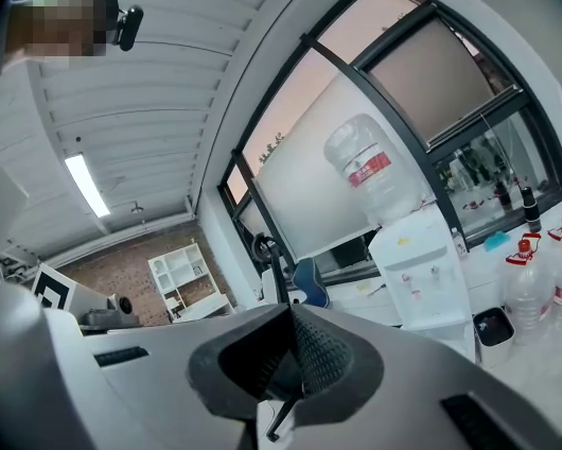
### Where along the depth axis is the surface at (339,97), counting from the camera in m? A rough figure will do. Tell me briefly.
Around 1.0m.

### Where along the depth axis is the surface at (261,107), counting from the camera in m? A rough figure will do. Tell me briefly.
Around 1.7m.

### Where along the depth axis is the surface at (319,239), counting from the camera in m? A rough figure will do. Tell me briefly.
Around 1.7m.

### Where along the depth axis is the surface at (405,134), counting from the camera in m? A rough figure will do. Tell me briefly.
Around 0.8m.

